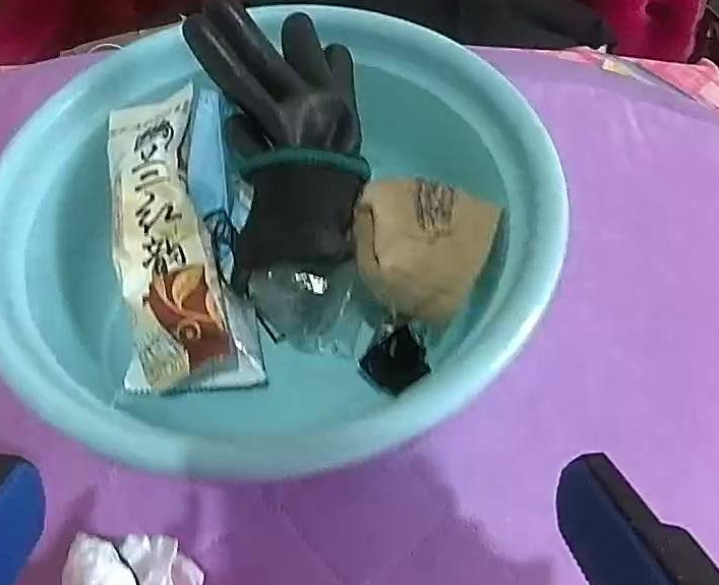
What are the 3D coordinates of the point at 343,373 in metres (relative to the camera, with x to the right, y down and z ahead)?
(-0.008, 0.040, 0.309)

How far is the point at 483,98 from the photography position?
0.299 m

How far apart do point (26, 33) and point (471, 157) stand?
89.6 centimetres

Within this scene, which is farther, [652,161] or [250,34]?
[652,161]

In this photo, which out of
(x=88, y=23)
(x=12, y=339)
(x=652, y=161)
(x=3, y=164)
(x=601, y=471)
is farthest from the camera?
(x=88, y=23)

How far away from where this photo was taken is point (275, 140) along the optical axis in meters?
0.278

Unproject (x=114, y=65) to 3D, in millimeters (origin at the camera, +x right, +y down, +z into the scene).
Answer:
(-136, -128, 317)

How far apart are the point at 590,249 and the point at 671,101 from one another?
0.177m

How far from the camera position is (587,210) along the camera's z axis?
362 millimetres

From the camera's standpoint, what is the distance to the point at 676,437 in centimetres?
28.0

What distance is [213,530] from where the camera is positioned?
0.267m

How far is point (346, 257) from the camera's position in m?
0.276

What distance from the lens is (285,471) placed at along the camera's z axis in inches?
7.48

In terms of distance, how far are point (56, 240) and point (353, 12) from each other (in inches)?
8.12

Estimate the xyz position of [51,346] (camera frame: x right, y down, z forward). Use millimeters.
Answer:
(-134, 24, 250)

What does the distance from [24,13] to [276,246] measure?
92.1cm

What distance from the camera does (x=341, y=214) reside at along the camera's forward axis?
0.882ft

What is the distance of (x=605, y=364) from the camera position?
0.305 m

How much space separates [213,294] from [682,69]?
1.481ft

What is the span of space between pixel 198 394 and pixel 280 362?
4.4cm

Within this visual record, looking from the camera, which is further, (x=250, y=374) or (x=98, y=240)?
(x=98, y=240)

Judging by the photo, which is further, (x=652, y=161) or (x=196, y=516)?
(x=652, y=161)

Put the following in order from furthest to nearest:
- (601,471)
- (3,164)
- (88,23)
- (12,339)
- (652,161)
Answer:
1. (88,23)
2. (652,161)
3. (3,164)
4. (12,339)
5. (601,471)
